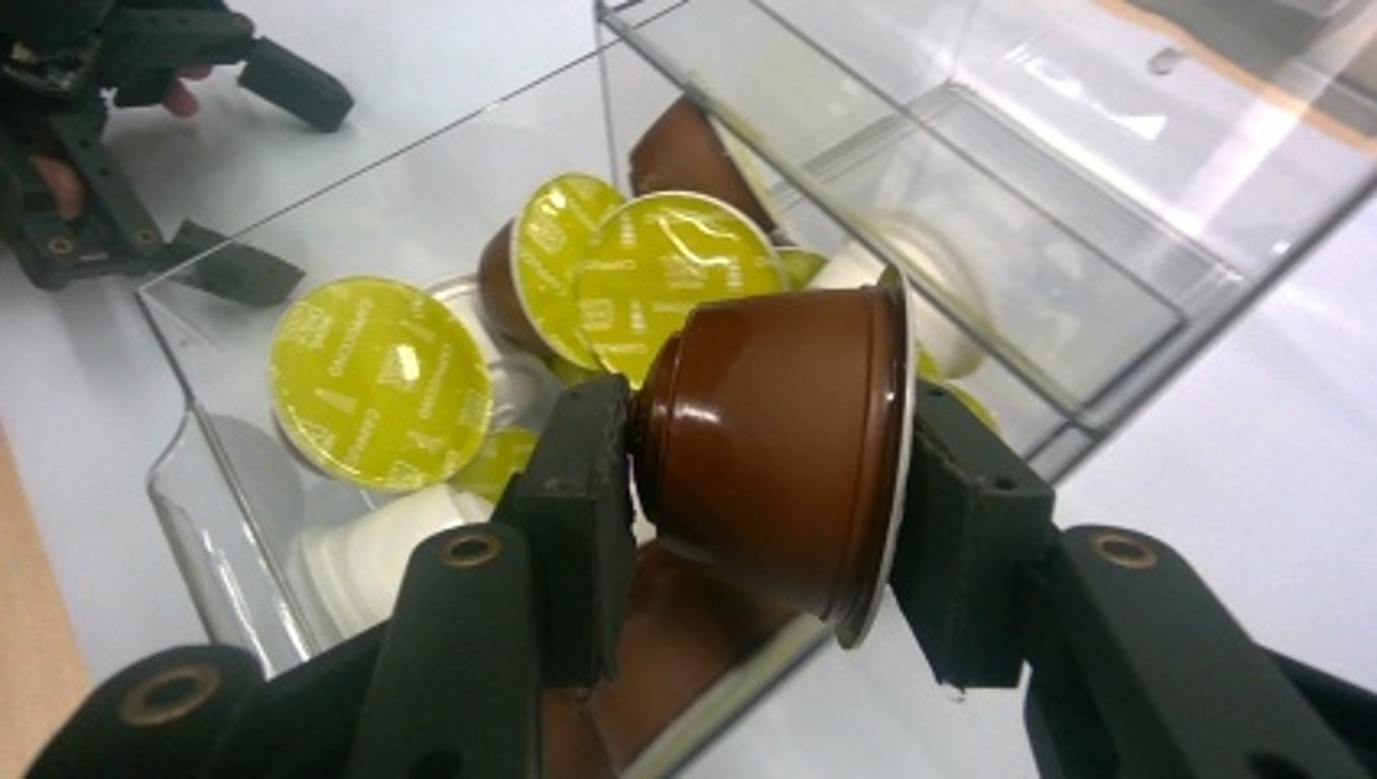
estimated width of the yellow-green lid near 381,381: 5.0cm
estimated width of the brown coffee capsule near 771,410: 3.5cm
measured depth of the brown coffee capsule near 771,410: 8.6cm
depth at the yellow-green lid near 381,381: 16.3cm
